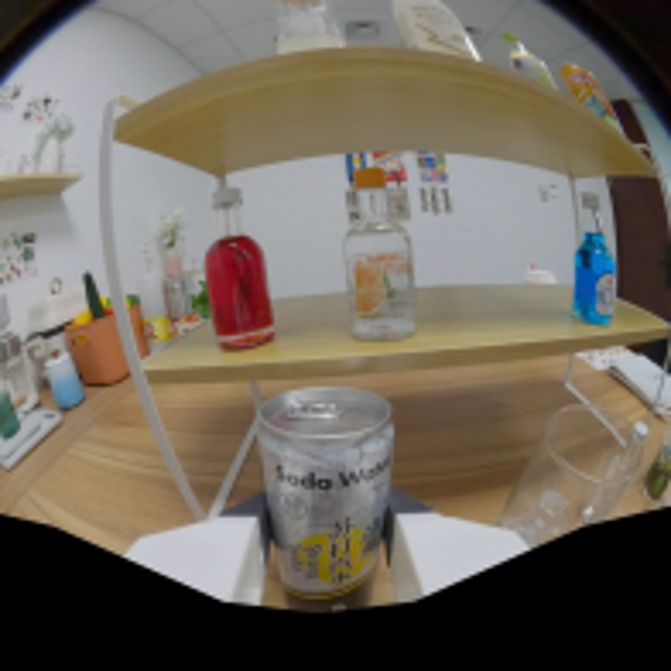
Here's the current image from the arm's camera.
> Check whether the distance from the camera to the point at x=422, y=552 is below 3.9 cm. Return a boolean.
False
> depth of the point at x=549, y=316 relative to the point at x=186, y=128, how much more
[centimetres] Just the number.
3.4
> What's the distance to the point at x=166, y=528 from the camera position (centimetres)? Just the number.
19.7
> Depth of the point at x=302, y=450 from the viewer (centimetres)? Just the number.
8.4
> What's the range from the camera to the point at x=87, y=398 (centimetres)? Just the number.
45.8
> Does the point at x=251, y=340 sit beyond the 40 cm mark from the camera? Return a boolean.
False
